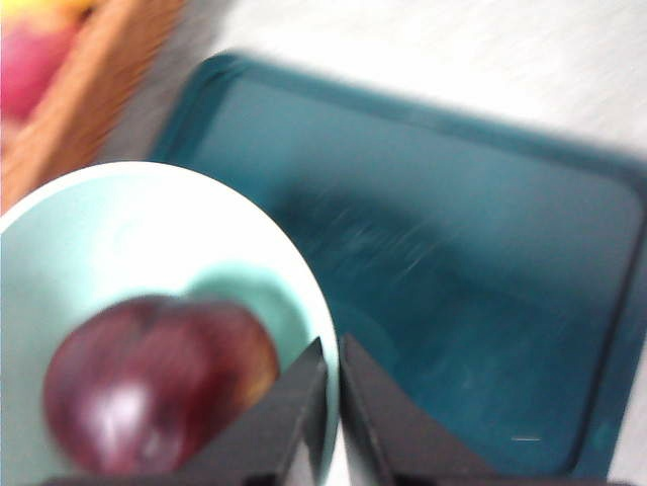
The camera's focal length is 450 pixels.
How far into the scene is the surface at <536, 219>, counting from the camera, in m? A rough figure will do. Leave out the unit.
0.22
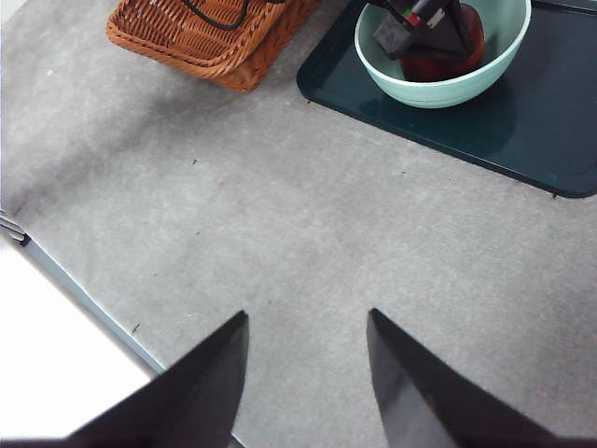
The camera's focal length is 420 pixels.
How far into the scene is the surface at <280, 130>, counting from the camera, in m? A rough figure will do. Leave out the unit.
0.38
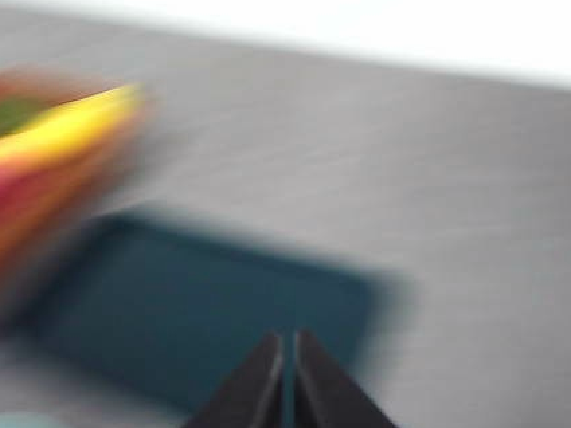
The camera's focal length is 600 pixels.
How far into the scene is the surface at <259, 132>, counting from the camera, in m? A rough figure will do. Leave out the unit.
0.64
